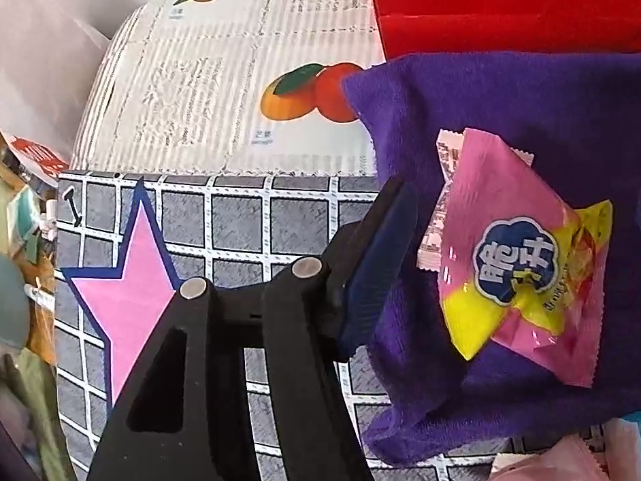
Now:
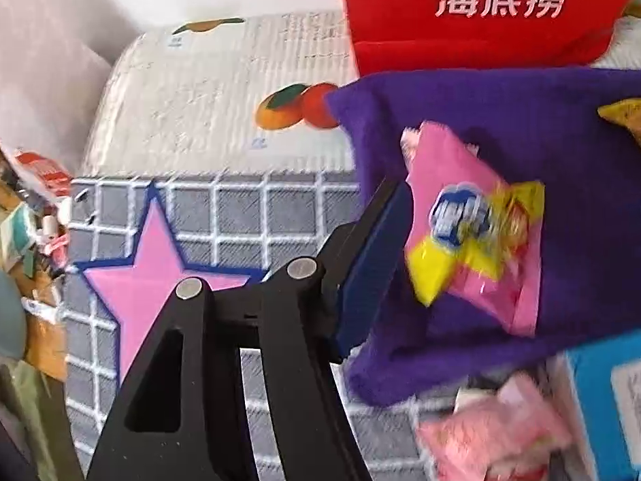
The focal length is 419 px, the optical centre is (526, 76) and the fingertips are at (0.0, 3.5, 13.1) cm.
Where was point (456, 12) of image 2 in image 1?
out of view
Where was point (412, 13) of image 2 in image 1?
out of view
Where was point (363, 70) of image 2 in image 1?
[390, 50]
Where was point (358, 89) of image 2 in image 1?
[384, 73]
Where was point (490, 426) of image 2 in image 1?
out of view
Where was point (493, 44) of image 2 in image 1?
[553, 23]
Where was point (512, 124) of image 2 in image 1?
[571, 123]
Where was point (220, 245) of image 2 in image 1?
[215, 261]
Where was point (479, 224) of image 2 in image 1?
[541, 269]
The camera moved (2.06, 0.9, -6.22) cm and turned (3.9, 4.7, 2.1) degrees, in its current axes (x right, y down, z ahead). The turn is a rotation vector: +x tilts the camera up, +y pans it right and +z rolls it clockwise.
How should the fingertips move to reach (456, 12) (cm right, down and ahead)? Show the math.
In image 1: out of view, so can't triangulate
Depth ≈ 30.0 cm
Right of the camera = (x - centre x) × depth / focal length = (456 - 526) × 30.0 / 419 = -5.0 cm
Down from the camera = (y - centre y) × depth / focal length = (12 - 76) × 30.0 / 419 = -4.6 cm
From the fingertips = (right, down, depth) - fingertips = (-5.0, -4.6, 30.0) - (0.0, 3.5, 13.1) = (-5.0, -8.1, 16.9) cm
If I closed now, would that point be between the fingertips? no
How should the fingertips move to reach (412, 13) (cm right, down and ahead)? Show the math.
In image 1: out of view, so can't triangulate
Depth ≈ 29.2 cm
Right of the camera ≈ -8.2 cm
Down from the camera ≈ -4.6 cm
From the fingertips = (right, down, depth) - fingertips = (-8.2, -4.6, 29.2) - (0.0, 3.5, 13.1) = (-8.2, -8.1, 16.1) cm
If I closed now, would that point be between the fingertips? no
